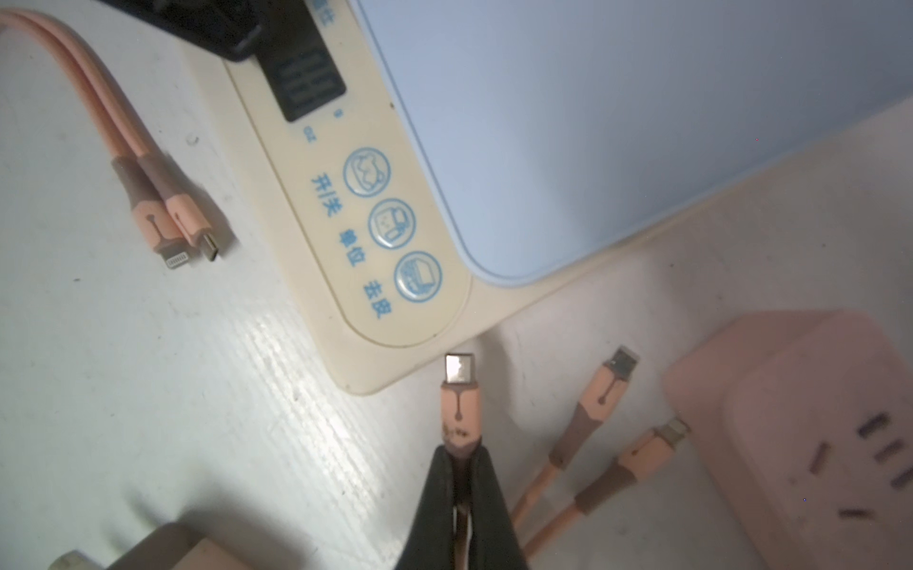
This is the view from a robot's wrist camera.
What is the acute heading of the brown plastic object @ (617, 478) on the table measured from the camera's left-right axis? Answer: 39 deg
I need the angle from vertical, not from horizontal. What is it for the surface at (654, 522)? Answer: 90 deg
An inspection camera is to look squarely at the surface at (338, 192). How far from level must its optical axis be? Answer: 89 deg
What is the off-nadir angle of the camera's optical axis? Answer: 2 deg
